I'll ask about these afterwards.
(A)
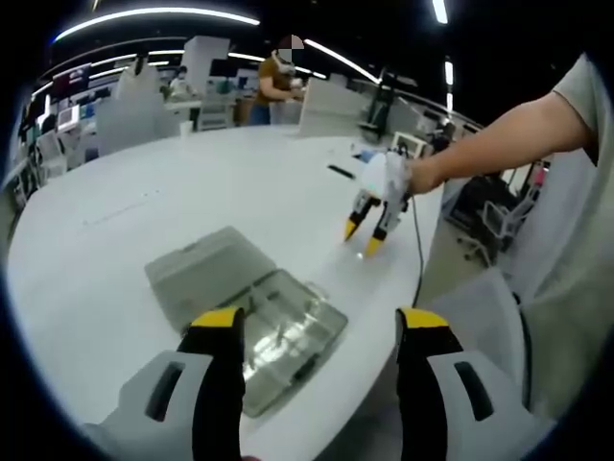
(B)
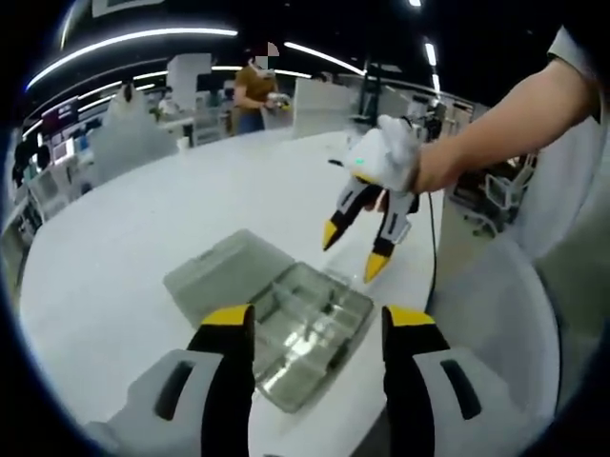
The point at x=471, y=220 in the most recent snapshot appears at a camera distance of 2.33 m.
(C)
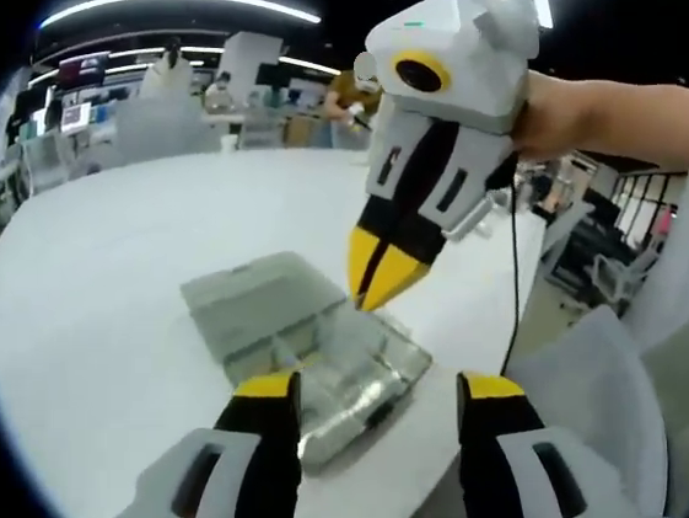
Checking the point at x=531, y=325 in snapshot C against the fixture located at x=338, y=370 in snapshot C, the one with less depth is the fixture located at x=338, y=370 in snapshot C.
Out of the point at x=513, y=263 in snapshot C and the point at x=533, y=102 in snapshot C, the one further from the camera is the point at x=513, y=263 in snapshot C.
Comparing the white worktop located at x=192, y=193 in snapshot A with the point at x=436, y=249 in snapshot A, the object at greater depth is the point at x=436, y=249 in snapshot A.
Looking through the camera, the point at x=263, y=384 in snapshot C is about 0.10 m away.
